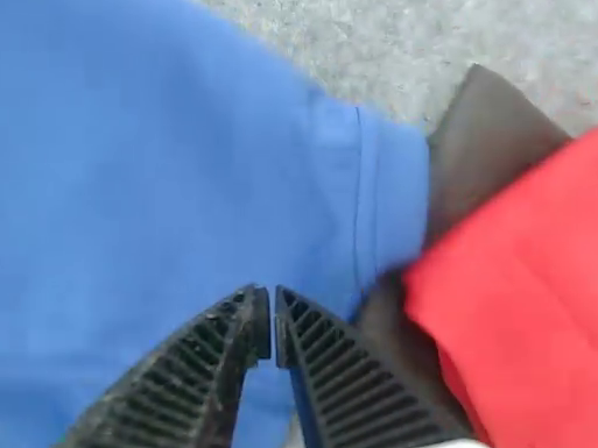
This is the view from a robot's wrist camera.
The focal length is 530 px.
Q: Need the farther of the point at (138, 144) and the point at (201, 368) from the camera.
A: The point at (138, 144)
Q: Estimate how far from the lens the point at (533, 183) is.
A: Approx. 7.9 inches
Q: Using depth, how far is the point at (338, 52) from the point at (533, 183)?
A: Approx. 3.5 inches
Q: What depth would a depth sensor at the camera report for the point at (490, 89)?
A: Approx. 8.2 inches
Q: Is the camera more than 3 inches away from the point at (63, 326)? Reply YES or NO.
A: YES
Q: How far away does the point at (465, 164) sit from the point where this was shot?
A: Approx. 8.0 inches
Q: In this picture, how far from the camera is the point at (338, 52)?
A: Approx. 8.0 inches
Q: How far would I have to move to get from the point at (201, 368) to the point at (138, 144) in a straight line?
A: Approx. 4.1 inches
